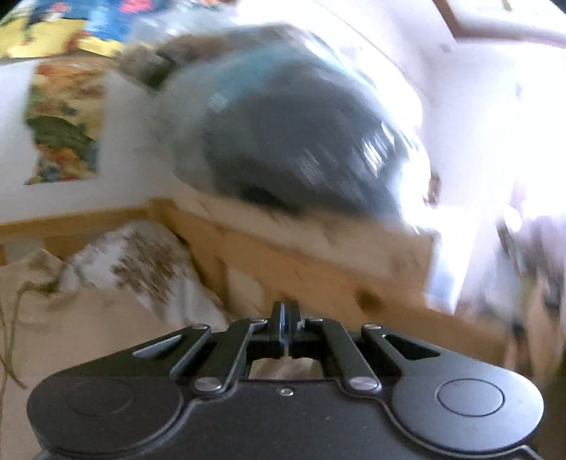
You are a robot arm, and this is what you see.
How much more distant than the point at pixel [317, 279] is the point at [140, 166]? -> 15.2 inches.
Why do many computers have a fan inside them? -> The fan moves air over the hot parts so that they don't overheat.
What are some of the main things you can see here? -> Wooden bed frame, stuffed plastic bag, bedding, wall picture, black gripper
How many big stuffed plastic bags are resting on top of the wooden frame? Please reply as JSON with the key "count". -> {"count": 1}
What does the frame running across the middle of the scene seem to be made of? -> It seems to be made of light-coloured wood.
